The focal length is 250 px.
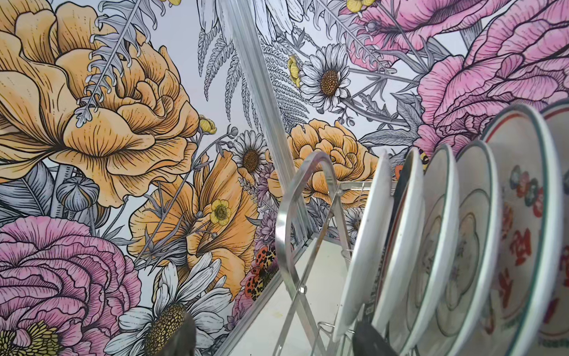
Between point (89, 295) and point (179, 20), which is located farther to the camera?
point (179, 20)

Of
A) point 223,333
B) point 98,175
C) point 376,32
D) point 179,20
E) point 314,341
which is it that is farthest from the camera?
point 223,333

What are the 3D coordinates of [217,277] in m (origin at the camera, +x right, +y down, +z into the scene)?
(-0.165, 0.228, 0.588)

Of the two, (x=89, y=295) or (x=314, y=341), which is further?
(x=89, y=295)

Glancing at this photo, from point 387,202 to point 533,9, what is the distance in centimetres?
33.3

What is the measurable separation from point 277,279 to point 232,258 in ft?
0.54

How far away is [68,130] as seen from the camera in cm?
35.7

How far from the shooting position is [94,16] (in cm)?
37.1

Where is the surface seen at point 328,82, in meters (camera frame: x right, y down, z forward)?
(0.089, -0.180, 0.526)

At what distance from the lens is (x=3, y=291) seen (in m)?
0.32

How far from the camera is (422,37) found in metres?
0.40

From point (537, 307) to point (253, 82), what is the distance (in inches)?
23.10

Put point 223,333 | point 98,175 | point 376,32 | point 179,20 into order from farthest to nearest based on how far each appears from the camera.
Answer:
point 223,333
point 179,20
point 376,32
point 98,175

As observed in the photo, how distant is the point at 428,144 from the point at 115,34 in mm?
553

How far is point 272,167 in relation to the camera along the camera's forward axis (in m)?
0.70

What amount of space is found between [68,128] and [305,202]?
58.2 cm

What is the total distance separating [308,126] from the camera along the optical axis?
0.62m

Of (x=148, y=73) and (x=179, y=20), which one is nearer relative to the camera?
(x=148, y=73)

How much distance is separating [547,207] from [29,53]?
0.52 metres

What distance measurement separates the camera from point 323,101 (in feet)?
1.83

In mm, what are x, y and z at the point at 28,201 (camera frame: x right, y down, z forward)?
(-356, 30, 330)

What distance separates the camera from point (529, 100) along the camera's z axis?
36.1cm

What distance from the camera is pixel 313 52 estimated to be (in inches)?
20.23
